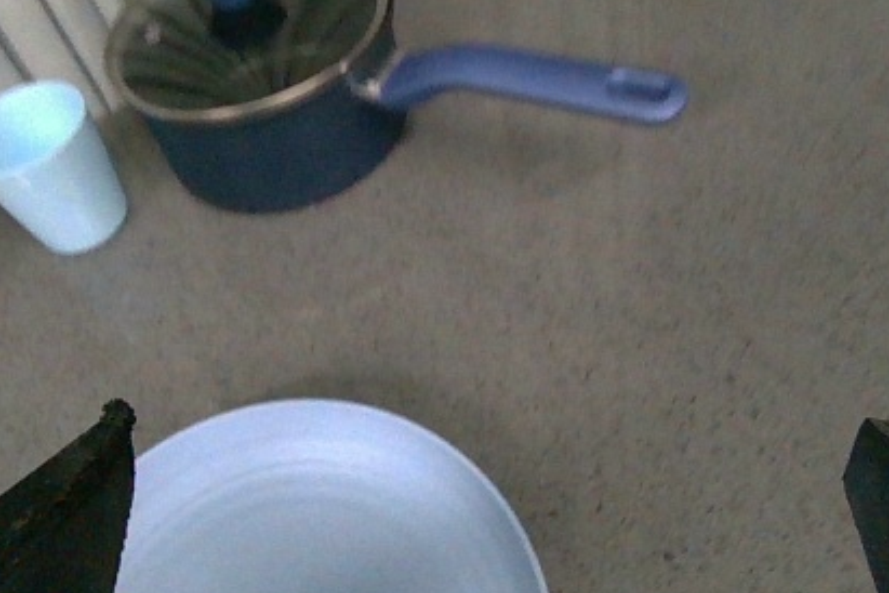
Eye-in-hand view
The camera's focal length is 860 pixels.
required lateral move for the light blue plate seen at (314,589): Left.
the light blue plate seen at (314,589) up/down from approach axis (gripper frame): Down: 9.3 inches.
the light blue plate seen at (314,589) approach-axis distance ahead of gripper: 6.6 inches.
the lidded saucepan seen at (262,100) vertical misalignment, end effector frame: Down: 3.4 inches.
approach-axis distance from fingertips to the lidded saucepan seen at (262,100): 13.8 inches.
